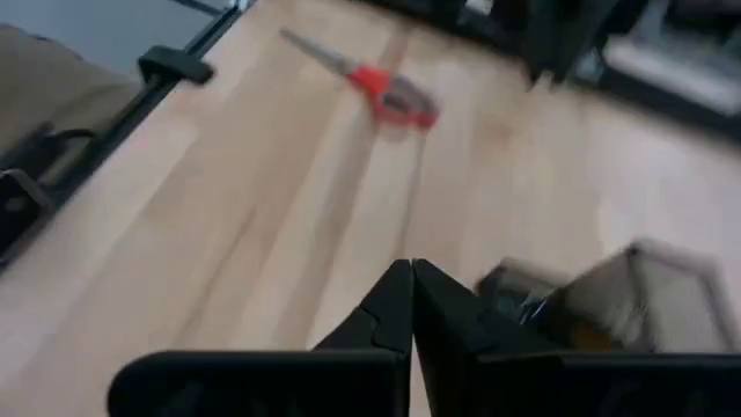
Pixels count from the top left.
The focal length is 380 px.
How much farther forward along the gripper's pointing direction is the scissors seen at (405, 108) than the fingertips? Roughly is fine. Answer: Measured along the approach axis, the fingertips are short of the scissors seen at (405, 108) by 28 cm.
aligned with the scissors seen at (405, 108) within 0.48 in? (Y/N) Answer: N.
